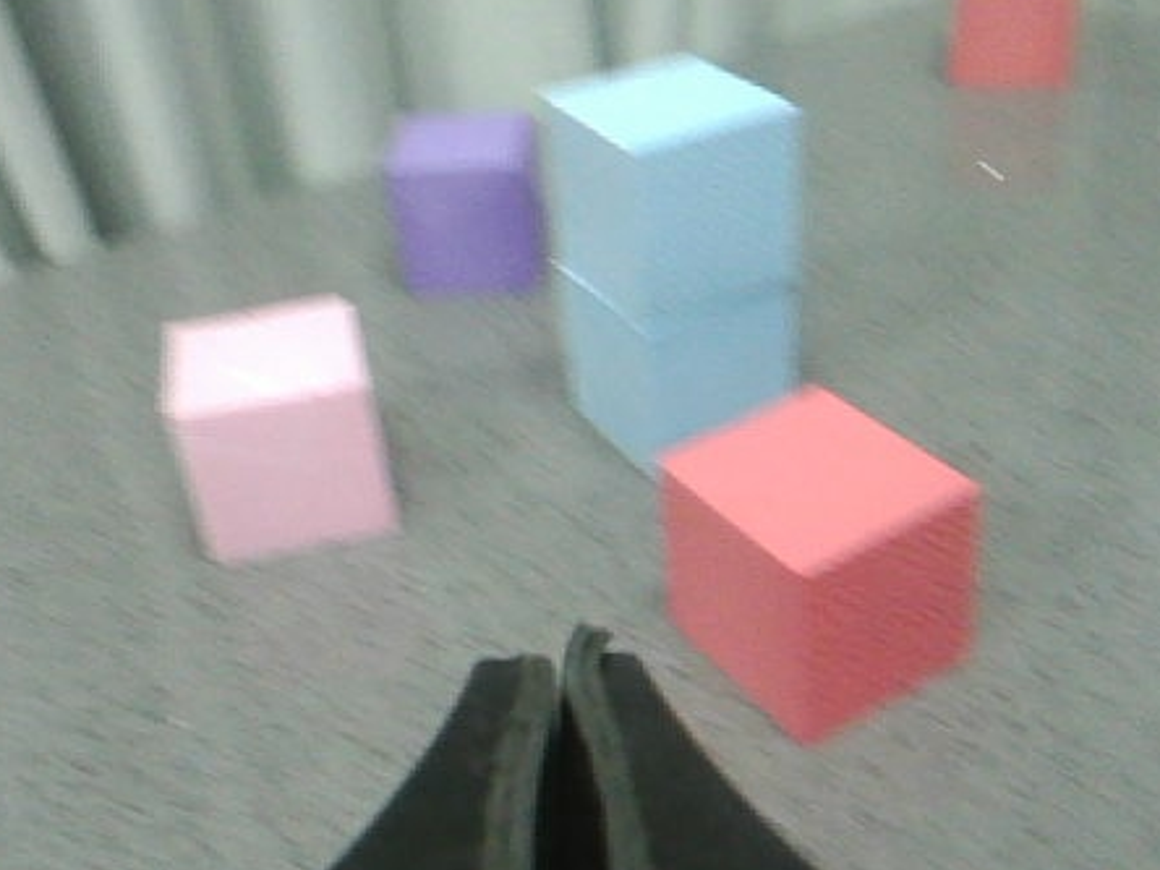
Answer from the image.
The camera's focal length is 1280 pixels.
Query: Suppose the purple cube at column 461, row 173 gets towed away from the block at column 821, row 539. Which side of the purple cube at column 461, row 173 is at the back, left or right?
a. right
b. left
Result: a
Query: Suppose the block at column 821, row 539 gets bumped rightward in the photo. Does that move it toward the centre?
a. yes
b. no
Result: b
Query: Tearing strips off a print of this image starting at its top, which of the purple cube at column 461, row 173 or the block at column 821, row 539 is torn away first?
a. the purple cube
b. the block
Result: a
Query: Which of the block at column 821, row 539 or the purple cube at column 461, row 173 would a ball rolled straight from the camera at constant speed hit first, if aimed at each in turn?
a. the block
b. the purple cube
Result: a
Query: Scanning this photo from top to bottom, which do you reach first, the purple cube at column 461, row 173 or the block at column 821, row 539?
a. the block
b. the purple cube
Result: b
